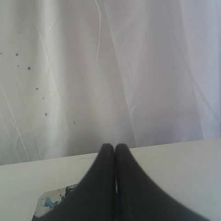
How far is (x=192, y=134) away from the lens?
0.852 metres

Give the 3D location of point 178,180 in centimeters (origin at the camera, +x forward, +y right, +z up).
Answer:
(60.8, 17.8, -18.3)

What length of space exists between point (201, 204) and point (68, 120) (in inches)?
21.27

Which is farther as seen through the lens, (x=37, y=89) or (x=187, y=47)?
(x=37, y=89)

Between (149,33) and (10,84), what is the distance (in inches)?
21.72

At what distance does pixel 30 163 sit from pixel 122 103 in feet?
1.328

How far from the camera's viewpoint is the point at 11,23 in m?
0.802

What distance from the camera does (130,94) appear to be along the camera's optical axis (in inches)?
32.59

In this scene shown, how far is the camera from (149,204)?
0.067 metres

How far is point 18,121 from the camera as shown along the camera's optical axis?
3.006ft

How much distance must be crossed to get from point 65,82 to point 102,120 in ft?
0.655

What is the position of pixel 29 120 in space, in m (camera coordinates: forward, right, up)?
(0.908, -0.321, -0.039)

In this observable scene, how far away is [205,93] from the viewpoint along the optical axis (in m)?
0.799

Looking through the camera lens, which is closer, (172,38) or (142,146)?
(172,38)

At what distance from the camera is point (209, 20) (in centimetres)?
72.4

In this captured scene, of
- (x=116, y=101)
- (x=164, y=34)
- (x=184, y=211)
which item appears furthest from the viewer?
(x=116, y=101)

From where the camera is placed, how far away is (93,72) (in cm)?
81.8
